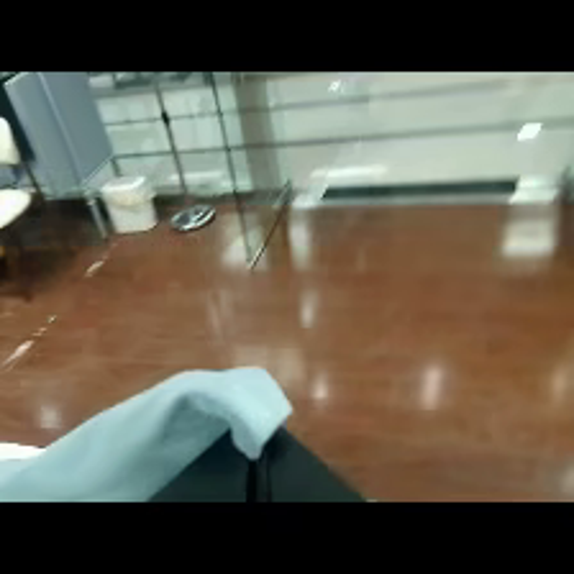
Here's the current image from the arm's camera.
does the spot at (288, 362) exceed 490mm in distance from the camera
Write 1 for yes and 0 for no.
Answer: 1
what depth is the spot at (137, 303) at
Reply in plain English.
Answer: From the viewpoint of this photo, the spot at (137, 303) is 1207mm away.
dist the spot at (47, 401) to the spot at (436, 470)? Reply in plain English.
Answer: The distance of the spot at (47, 401) from the spot at (436, 470) is about 658mm.
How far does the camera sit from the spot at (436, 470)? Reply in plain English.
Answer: In this image, the depth of the spot at (436, 470) is roughly 789mm.
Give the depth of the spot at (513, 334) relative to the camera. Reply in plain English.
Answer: Measured from the camera, the spot at (513, 334) is 943mm away.
